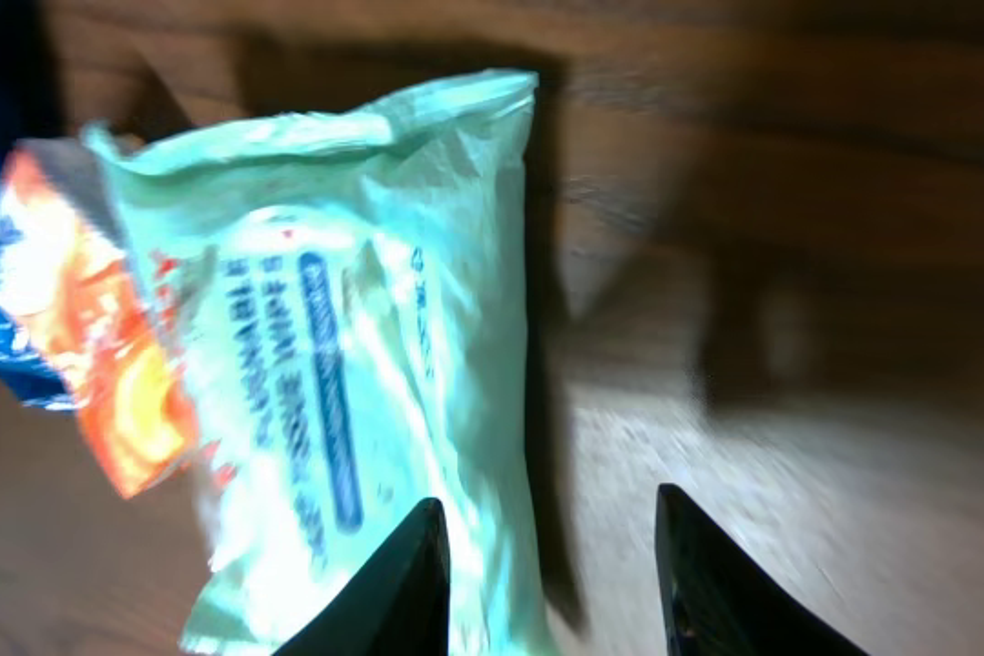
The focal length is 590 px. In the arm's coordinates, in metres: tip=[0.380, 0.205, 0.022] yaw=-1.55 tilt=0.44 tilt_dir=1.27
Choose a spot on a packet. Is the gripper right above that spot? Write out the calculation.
Packet: pixel (53, 276)
Going straight down, the gripper lands at: (597, 453)
Gap right in the picture ~ -0.111 m
Gap up in the picture ~ 0.034 m
Picture right, in the arm's axes = (cos(yaw), sin(yaw)) = (cos(-1.55), sin(-1.55)) = (0.021, -1.000)
Picture up, in the arm's axes = (-sin(yaw), cos(yaw)) = (1.000, 0.021)
Move = gap right * picture right + gap up * picture up = -0.111 * (0.021, -1.000) + 0.034 * (1.000, 0.021) = (0.032, 0.112) m
New position = tip + move = (0.380, 0.205) + (0.032, 0.112) = (0.412, 0.317) m
Distance to move = sqrt(0.032**2 + 0.112**2) = 0.116 m
Lined up (within 0.02 m)? 0.116 >= 0.02, so no
